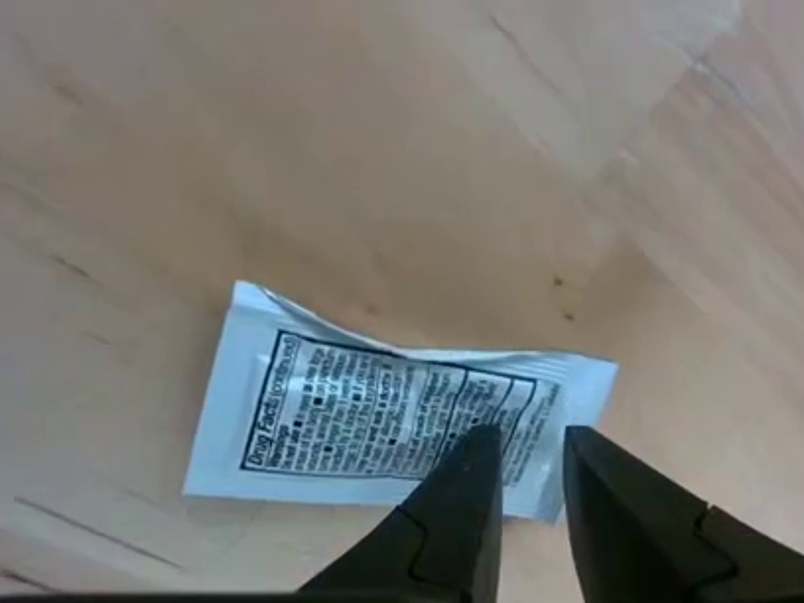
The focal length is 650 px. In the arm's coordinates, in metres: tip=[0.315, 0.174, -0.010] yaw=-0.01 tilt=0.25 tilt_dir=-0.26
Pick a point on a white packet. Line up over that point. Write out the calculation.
White packet: at (339, 410)
Spot straight below the gripper: (540, 454)
Offset right in the image ≈ -0.032 m
Offset up in the image ≈ 0.015 m
Image right, in the arm's axes = (cos(yaw), sin(yaw)) = (cos(-0.01), sin(-0.01)) = (1.000, -0.010)
Image up, in the arm's axes = (-sin(yaw), cos(yaw)) = (0.010, 1.000)
Move = offset right · image right + offset up · image up = -0.032 · (1.000, -0.010) + 0.015 · (0.010, 1.000) = (-0.032, 0.015) m
Goal = tip + move = (0.315, 0.174) + (-0.032, 0.015) = (0.283, 0.189) m
Length of the move = √((-0.032)² + 0.015²) = 0.035 m
Lined up before the move (within 0.02 m)? 0.035 ≥ 0.02, so no
